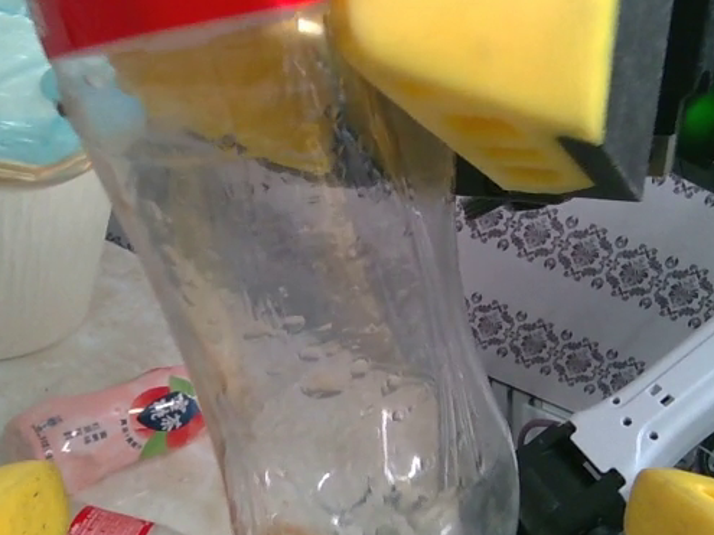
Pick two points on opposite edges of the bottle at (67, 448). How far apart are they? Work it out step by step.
Physical size ≈ 7.0 cm
Endpoints: (47, 400), (84, 487)
Size in pixels = √((84 - 47)² + (487 - 400)²) = 95 px
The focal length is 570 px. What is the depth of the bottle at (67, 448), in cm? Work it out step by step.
Depth = focal length × physical size / size in pixels = 570 × 7.0 / 95 = 42.0 cm
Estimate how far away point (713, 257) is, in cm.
62.3
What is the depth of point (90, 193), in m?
0.477
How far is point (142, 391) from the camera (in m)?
0.445
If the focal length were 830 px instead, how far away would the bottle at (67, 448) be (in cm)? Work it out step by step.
Depth = focal length × physical size / size in pixels = 830 × 7.0 / 95 = 61.2 cm
